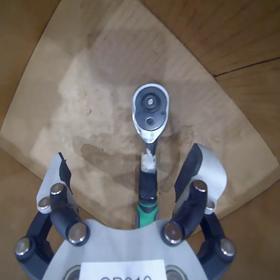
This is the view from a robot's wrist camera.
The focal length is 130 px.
Which of the ratchet wrench seen at (151, 112) and the point at (235, 133) is at the front, depth-wise?

ratchet wrench seen at (151, 112)

Which of the point at (115, 162) and the box floor seen at (92, 101) is at the front, depth-wise?

box floor seen at (92, 101)

Which of the point at (39, 145) and the point at (199, 160) is at the front, depth-wise?

point at (199, 160)

Which of the point at (199, 194) and the point at (155, 162) is at the front, depth-wise?

point at (199, 194)

Based on this photo, what's the distance between the box floor seen at (92, 101) and the point at (199, 160)? Measure in cm.

10.7

How far is the point at (4, 197) from me, looking through this camera? Measure in cm.

11.7

What's the length of the vector from the point at (155, 162) to the ratchet wrench seen at (151, 112)? Measure in cm.

5.2

